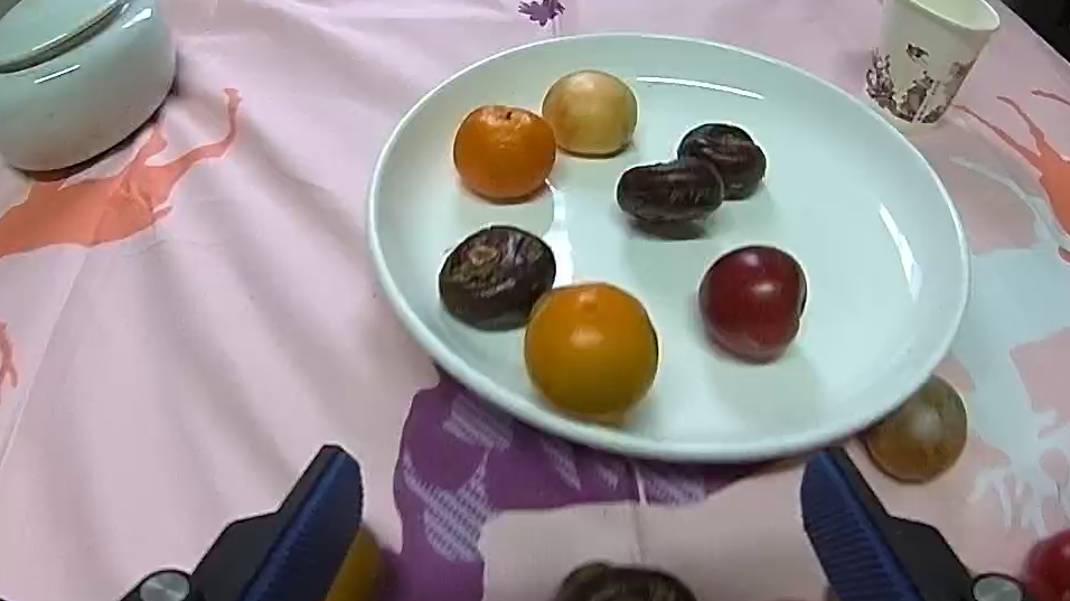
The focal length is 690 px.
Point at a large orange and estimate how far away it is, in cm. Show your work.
Position in the image: (592, 349)
Edges: (526, 324), (655, 376)
Apparent size = sqrt((655 - 526)^2 + (376 - 324)^2) = 139 px
Real size: about 4.0 cm
Depth = focal length * real size / apparent size = 690 * 4.0 / 139 = 19.9 cm
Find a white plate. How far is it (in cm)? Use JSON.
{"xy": [917, 187], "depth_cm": 29.8}
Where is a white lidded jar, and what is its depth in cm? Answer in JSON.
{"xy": [73, 74], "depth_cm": 28.8}
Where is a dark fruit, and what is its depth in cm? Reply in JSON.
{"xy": [668, 196], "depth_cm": 27.9}
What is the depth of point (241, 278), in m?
0.271
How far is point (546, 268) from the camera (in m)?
0.251
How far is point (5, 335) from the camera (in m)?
0.236
